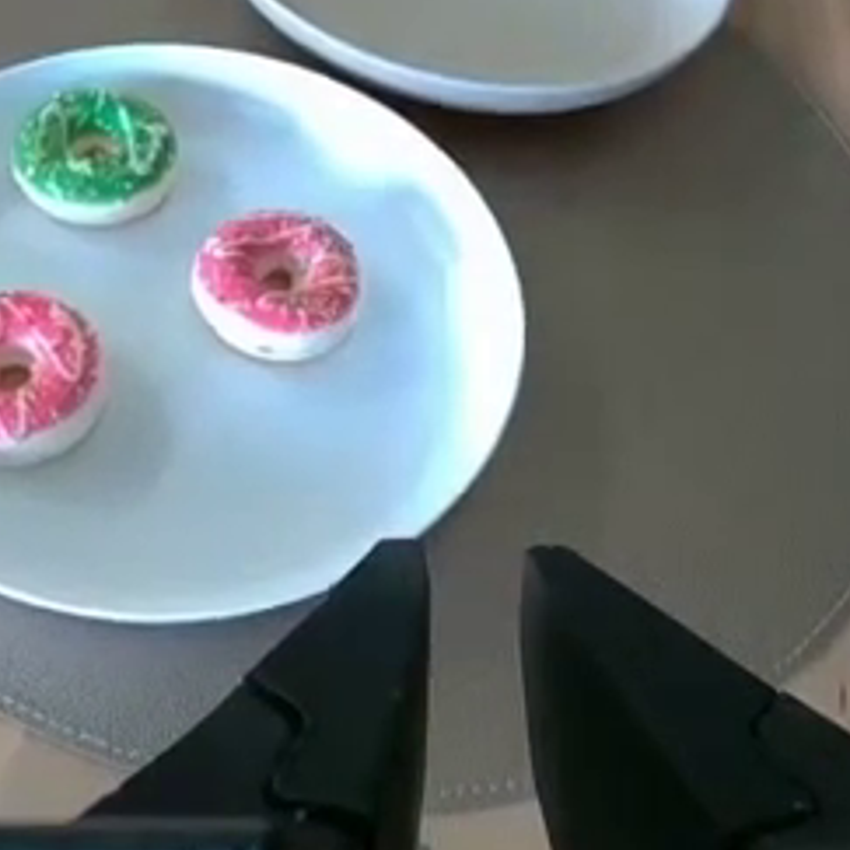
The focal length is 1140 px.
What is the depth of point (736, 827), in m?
0.061
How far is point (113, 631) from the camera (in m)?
0.289
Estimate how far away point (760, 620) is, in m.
0.317
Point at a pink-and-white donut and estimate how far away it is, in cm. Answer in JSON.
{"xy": [8, 358], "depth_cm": 31.1}
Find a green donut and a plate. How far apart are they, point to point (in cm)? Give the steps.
Green donut: pixel (92, 152), depth ≈ 34.9 cm
Plate: pixel (257, 466), depth ≈ 31.8 cm
Gap in the image plane ≈ 11.0 cm
Depth gap = 34.9 − 31.8 = 3.1 cm
Straight-line distance = √(gap in the image plane² + depth gap²) = √(11.0² + 3.1²) = 11.4 cm
